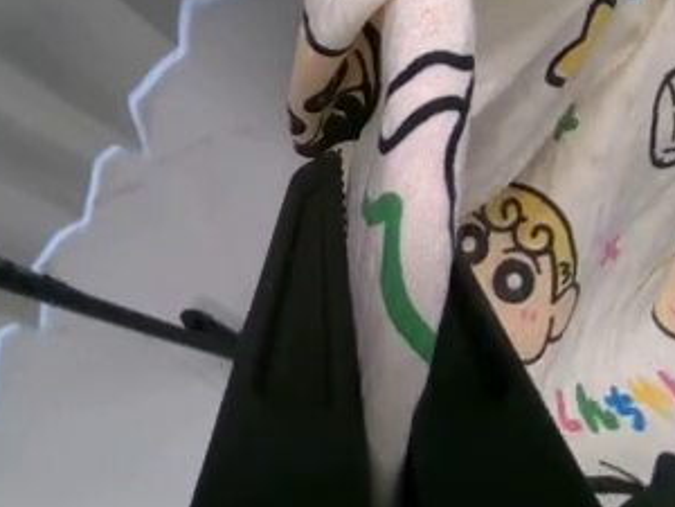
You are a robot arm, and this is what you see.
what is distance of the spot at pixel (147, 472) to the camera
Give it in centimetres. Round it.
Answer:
~126 cm
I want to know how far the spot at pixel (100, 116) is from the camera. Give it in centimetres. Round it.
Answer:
~144 cm
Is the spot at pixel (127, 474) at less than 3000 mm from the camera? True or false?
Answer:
True
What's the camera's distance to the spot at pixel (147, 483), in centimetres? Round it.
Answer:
~125 cm
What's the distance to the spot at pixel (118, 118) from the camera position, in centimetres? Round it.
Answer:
~148 cm
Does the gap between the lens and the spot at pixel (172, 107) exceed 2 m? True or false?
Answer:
False
